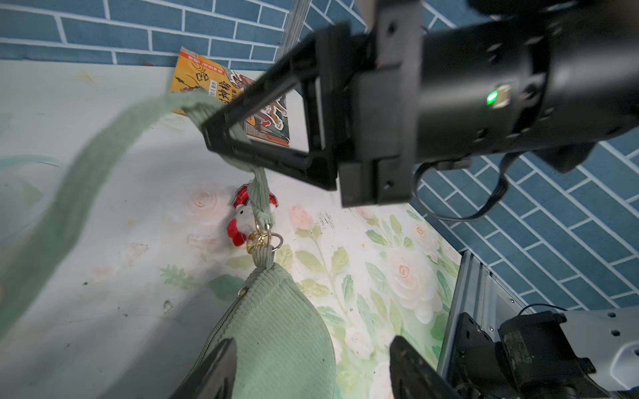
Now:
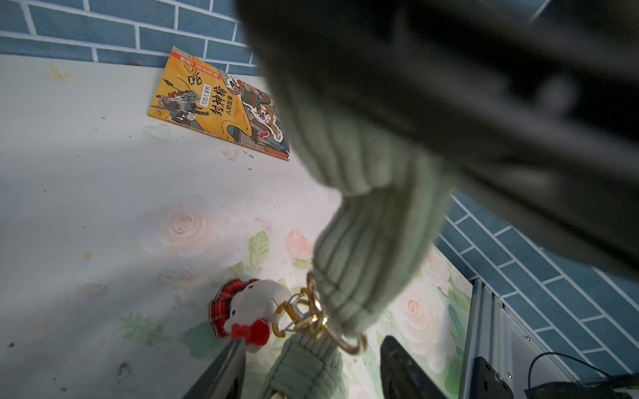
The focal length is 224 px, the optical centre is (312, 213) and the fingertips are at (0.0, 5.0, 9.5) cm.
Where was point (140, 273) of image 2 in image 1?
[172, 236]
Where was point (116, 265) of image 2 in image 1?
[153, 230]
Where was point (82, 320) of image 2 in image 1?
[133, 269]
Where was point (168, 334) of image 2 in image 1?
[198, 282]
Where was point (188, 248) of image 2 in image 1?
[207, 218]
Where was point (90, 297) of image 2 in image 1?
[136, 252]
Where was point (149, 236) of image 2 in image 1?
[176, 209]
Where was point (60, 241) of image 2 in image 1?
[109, 211]
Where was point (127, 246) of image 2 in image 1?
[160, 216]
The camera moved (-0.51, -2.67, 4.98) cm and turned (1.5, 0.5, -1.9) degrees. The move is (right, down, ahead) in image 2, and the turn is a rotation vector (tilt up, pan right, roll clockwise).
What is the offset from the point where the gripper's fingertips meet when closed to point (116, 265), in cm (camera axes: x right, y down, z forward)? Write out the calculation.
Same point in image 1: (153, 230)
Lens distortion: small
Corrected for the turn = (153, 230) rotated by (-1.5, -0.5, 1.9) degrees = (149, 231)
Shift in y = 231 − 265 = -34 px
Pixels from centre = 231 − 213 = 18 px
Depth = (focal length × move down − pixels from centre × move ahead) ÷ shift = (224 × (-2.67) − 18 × 4.98) ÷ (-34) = (-598.08 − 89.64) ÷ (-34) = -687.72 ÷ (-34) = 20.2 cm
Right of the camera ≈ -17.7 cm
Down from the camera ≈ 4.4 cm
From the fingertips = (right, down, depth) − fingertips = (-17.7, 4.4, 20.2) − (0.0, 5.0, 9.5) = (-17.7, -0.6, 10.7) cm
If I closed now, would that point be between the fingertips? no
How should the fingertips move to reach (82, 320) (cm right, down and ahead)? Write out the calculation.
Same point in image 1: (133, 269)
Lens distortion: small
Corrected for the turn = (133, 269) rotated by (-1.5, -0.5, 1.9) degrees = (127, 270)
Shift in y = 270 − 320 = -50 px
Pixels from centre = 270 − 213 = 57 px
Depth = (focal length × move down − pixels from centre × move ahead) ÷ shift = (224 × (-2.67) − 57 × 4.98) ÷ (-50) = (-598.08 − 283.86) ÷ (-50) = -881.94 ÷ (-50) = 17.6 cm
Right of the camera ≈ -18.2 cm
Down from the camera ≈ 7.8 cm
From the fingertips = (right, down, depth) − fingertips = (-18.2, 7.8, 17.6) − (0.0, 5.0, 9.5) = (-18.2, 2.8, 8.1) cm
If I closed now, would that point be between the fingertips? no
